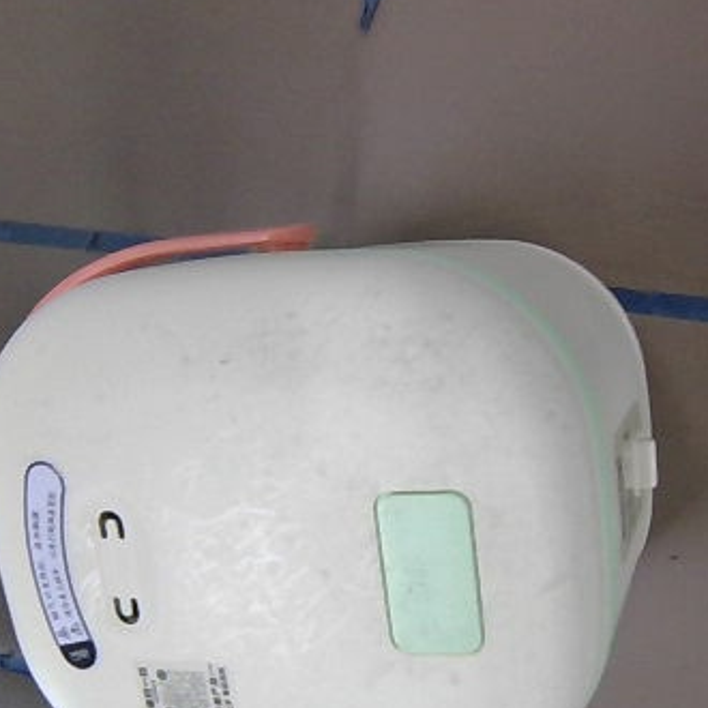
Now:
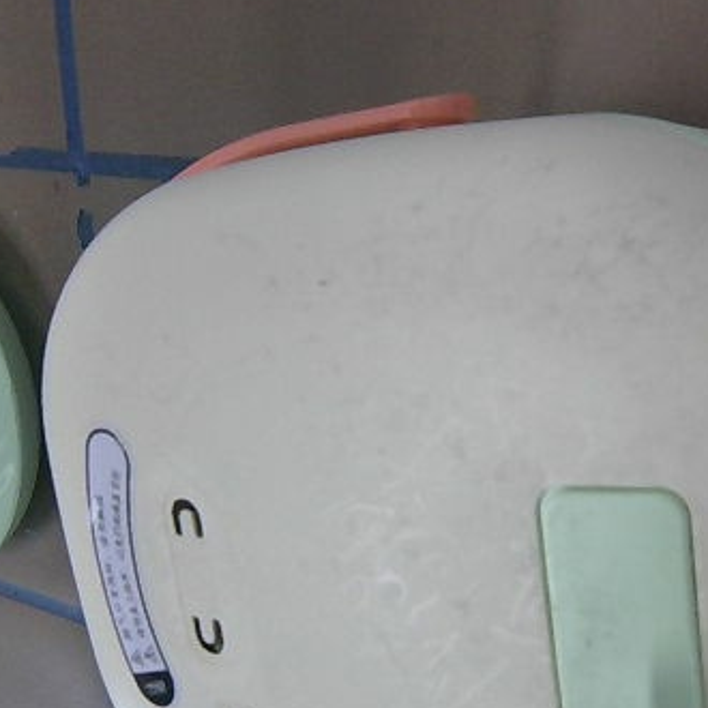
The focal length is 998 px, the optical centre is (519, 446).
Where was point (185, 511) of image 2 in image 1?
[110, 520]
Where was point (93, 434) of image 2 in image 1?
[32, 465]
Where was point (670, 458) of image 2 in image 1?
[457, 472]
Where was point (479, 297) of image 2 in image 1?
[335, 373]
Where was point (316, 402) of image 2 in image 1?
[219, 441]
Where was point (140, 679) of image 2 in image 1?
[66, 649]
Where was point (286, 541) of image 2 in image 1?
[193, 538]
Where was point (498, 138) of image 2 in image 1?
[343, 269]
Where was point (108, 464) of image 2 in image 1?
[45, 488]
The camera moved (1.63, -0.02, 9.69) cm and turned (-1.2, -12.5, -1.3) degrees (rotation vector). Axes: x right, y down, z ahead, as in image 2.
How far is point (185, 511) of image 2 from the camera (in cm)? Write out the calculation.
In image 1: (110, 520)
Lens distortion: small
Corrected for the turn = (110, 520) rotated by (1.2, 12.5, 1.3) degrees = (346, 489)
Disparity in x = 346 - 185 = 161 px
Pixels from centre = 346 - 519 = -173 px
Depth = (focal length * move right - pixels from centre * move ahead) / disparity = (998 * 1.63 - (-173) * 9.69) / 161 = (1626.74 - (-1676.37)) / 161 = 3303.11 / 161 = 20.5 cm
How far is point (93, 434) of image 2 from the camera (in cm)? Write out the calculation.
In image 1: (32, 465)
Lens distortion: small
Corrected for the turn = (32, 465) rotated by (1.2, 12.5, 1.3) degrees = (279, 436)
Disparity in x = 279 - 93 = 186 px
Pixels from centre = 279 - 519 = -240 px
Depth = (focal length * move right - pixels from centre * move ahead) / disparity = (998 * 1.63 - (-240) * 9.69) / 186 = (1626.74 - (-2325.6)) / 186 = 3952.34 / 186 = 21.2 cm
